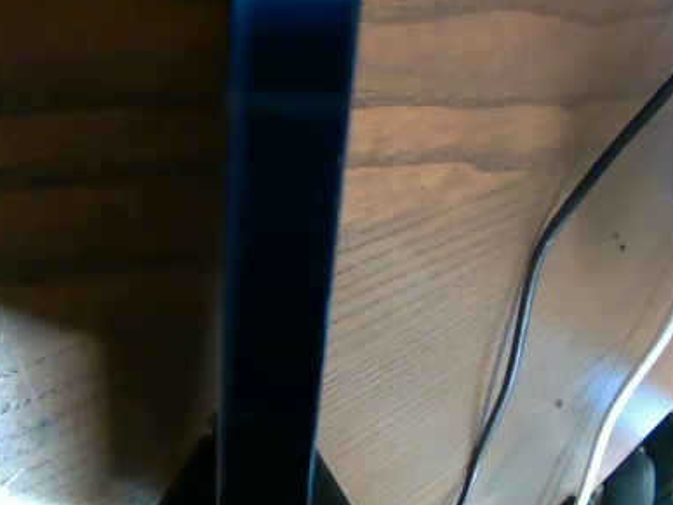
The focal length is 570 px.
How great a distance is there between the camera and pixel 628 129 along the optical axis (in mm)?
243

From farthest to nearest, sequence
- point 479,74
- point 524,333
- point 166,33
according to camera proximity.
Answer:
point 524,333
point 479,74
point 166,33

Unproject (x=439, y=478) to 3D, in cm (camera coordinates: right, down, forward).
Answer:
(4.8, 10.7, 27.5)

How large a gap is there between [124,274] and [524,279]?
180 millimetres

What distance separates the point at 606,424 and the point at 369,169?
376mm

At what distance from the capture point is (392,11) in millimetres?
122

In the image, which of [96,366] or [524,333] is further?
[524,333]

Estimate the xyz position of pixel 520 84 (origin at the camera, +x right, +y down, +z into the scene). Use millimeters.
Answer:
(52, -48, 172)

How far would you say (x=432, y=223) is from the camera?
0.170 meters

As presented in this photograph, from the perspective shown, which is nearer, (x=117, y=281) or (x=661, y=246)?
(x=117, y=281)

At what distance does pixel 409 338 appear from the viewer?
0.192 meters

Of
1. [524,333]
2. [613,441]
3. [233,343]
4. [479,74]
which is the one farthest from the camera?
[613,441]

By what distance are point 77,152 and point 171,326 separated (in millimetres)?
43

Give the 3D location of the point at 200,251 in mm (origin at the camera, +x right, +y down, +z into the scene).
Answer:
(-27, 0, 111)

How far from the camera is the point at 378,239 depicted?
0.154 meters

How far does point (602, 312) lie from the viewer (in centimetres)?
34.5

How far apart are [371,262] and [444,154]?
3.5 centimetres

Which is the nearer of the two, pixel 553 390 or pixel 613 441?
pixel 553 390

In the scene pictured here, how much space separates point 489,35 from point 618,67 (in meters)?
0.087

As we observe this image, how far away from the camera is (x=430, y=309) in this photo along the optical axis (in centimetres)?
19.3

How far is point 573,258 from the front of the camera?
27.0 centimetres

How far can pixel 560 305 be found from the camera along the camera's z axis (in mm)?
288

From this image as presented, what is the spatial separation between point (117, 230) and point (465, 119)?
10.2cm
